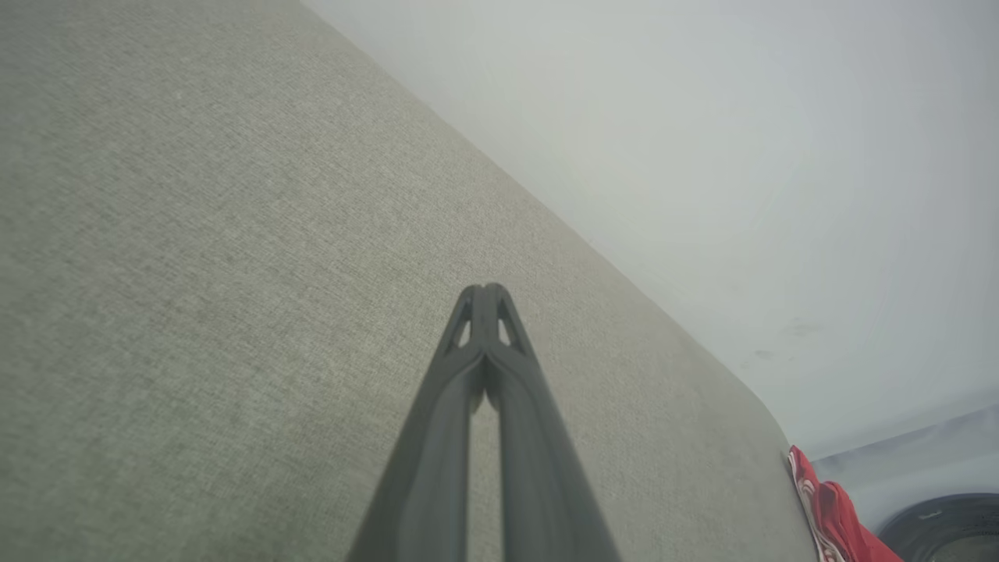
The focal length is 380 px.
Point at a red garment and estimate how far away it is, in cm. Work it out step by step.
Pixel: (823, 498)
Edge pixels: (811, 532), (850, 501)
Apparent size = √((850 - 811)² + (532 - 501)²) = 50 px
Real size ≈ 6.0 cm
Distance from the camera = focal length · real size / apparent size = 380 · 6.0 / 50 = 45.6 cm
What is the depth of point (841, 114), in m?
0.528
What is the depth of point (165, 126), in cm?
18.8
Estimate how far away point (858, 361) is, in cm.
79.3
